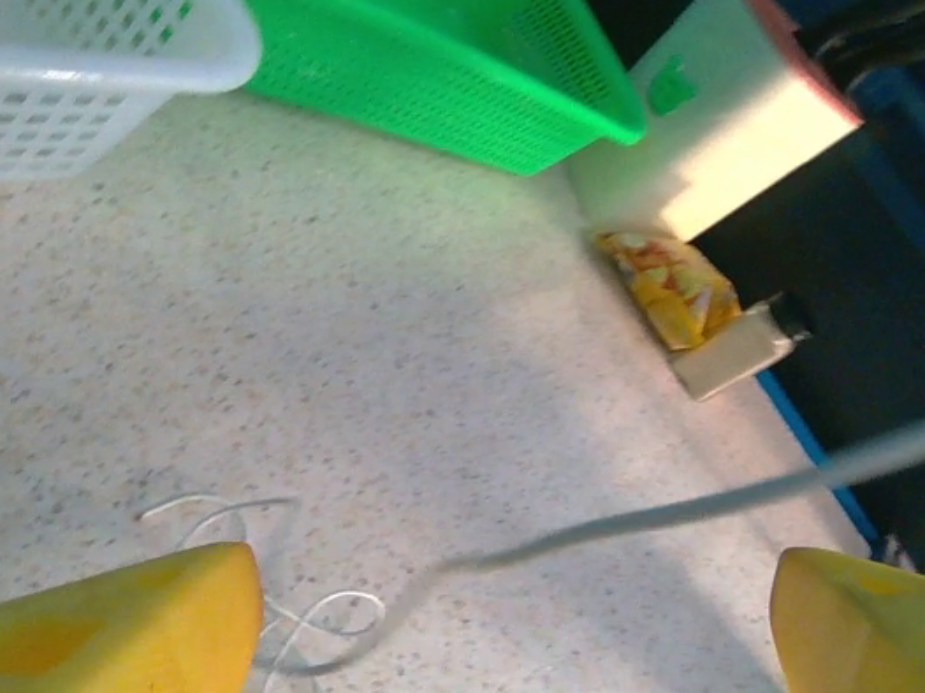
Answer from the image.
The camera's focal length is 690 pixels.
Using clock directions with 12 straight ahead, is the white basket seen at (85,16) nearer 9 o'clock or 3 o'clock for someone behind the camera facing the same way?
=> 9 o'clock
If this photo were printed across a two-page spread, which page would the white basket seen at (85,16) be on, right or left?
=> left
